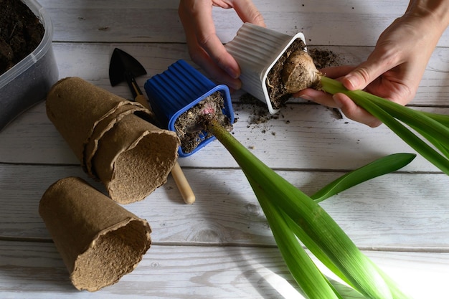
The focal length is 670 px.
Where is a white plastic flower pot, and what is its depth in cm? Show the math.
Position in the image: (259, 57)
Opposite edges: (255, 97), (261, 27)
Size in the image = √((261 - 255)² + (97 - 27)²) = 70 px
Actual size ≈ 7.5 cm
Depth = focal length × actual size / size in the image = 670 × 7.5 / 70 = 71.8 cm
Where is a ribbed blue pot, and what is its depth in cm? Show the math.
Position in the image: (183, 96)
Opposite edges: (150, 78), (232, 122)
Size in the image = √((232 - 150)² + (122 - 78)²) = 93 px
Actual size ≈ 9.9 cm
Depth = focal length × actual size / size in the image = 670 × 9.9 / 93 = 71.3 cm
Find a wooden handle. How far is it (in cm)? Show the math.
Position in the image: (176, 168)
Opposite edges: (140, 94), (191, 203)
Size in the image = √((191 - 140)² + (203 - 94)²) = 120 px
Actual size ≈ 12.5 cm
Depth = focal length × actual size / size in the image = 670 × 12.5 / 120 = 69.8 cm
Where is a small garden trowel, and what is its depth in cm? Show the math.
Position in the image: (129, 75)
Opposite edges: (115, 49), (192, 203)
Size in the image = √((192 - 115)² + (203 - 49)²) = 172 px
Actual size ≈ 19.8 cm
Depth = focal length × actual size / size in the image = 670 × 19.8 / 172 = 77.1 cm
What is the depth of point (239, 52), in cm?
72.8
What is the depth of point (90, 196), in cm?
64.8
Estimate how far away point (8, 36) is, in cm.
73.2
